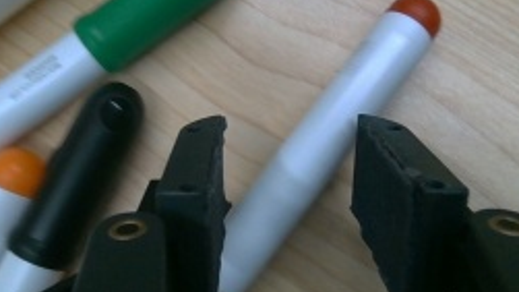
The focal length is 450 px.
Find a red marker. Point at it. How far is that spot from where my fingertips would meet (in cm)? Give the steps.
Where the fingertips would meet: pixel (287, 146), depth ≈ 11.2 cm
Red marker: pixel (296, 177), depth ≈ 11.0 cm
Ahead = object depth − fingertip depth = 11.0 − 11.2 = -0.2 cm
Right of the fingertips ≈ 0.2 cm
Down from the fingertips ≈ 0.7 cm
Straight-line distance = √(ahead² + right² + down²) = √((-0.2)² + 0.2² + 0.7²) = 0.8 cm
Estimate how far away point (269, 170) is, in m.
0.112
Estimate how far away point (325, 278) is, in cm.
11.2
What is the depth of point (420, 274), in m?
0.070
